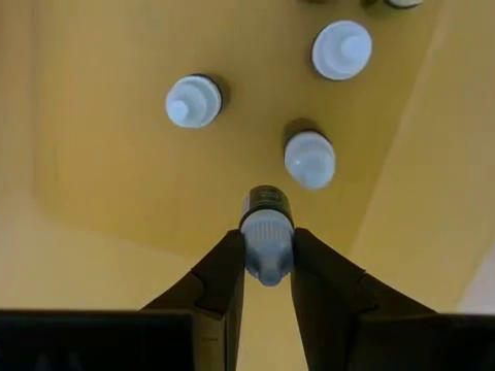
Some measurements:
Question: Looking at the small bottle @ [194, 99], how wide is it? No need to be exact.
Answer: 2 cm

